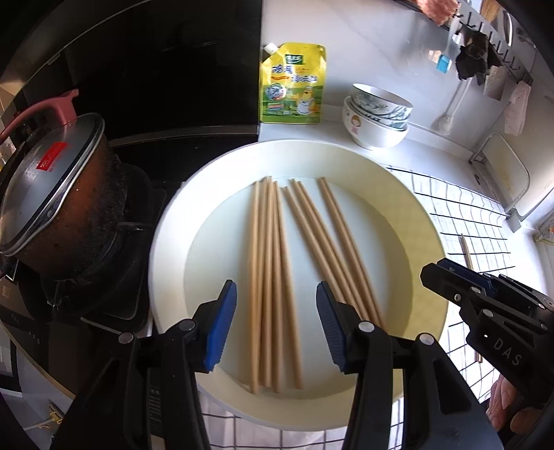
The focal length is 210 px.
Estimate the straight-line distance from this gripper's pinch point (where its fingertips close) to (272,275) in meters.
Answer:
0.069

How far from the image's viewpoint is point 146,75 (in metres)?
0.229

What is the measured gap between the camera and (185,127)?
333mm

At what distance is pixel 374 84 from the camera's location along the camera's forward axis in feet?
1.041

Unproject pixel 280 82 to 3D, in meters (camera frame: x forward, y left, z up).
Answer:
(0.313, -0.007, 0.268)

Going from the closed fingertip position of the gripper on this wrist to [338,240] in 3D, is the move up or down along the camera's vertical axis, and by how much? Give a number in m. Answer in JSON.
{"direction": "up", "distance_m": 0.026}

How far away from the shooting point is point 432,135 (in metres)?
0.382

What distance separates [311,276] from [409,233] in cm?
12.8

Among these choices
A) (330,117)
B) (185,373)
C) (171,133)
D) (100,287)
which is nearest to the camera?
(185,373)

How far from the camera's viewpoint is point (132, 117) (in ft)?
0.958

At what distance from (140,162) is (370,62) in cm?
46.4

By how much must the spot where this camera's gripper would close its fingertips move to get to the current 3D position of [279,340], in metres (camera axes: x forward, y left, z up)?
(0.037, -0.003, -0.059)

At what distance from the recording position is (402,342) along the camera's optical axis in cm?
6.8

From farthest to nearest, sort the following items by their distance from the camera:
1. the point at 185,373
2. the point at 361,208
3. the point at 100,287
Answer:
the point at 361,208 > the point at 100,287 > the point at 185,373

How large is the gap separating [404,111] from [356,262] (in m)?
0.256

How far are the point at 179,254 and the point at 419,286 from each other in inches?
9.86

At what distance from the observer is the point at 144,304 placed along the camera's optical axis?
18.8 cm

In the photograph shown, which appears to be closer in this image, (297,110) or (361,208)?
(361,208)

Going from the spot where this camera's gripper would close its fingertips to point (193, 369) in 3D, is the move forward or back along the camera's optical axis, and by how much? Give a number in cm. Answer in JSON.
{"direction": "back", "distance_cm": 7.1}

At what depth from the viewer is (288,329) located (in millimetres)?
176

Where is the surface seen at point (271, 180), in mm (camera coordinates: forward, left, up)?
(249, 6, 61)

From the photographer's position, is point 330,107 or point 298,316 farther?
point 330,107

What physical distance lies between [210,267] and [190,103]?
11.12 inches

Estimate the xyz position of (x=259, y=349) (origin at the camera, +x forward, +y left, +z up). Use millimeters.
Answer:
(163, 15, -101)

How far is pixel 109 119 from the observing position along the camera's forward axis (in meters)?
0.281

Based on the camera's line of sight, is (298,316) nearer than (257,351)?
No
